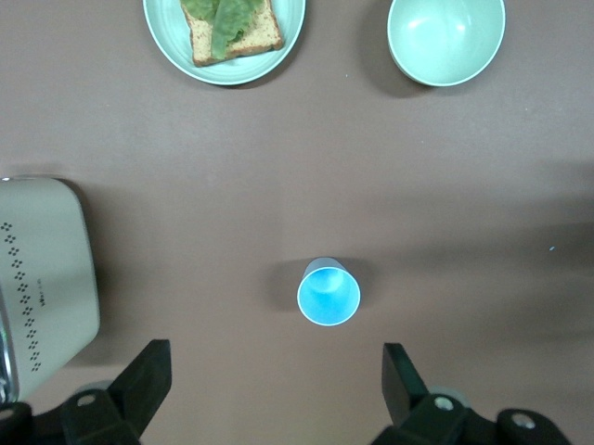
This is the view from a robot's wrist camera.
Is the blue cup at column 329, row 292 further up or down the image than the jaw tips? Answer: Up.
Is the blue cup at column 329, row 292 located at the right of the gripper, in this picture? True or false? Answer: True.
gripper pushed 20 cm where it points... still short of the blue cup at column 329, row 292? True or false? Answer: True.
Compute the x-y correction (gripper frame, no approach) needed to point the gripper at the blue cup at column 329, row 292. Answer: Right 5.2 cm, then down 6.4 cm.
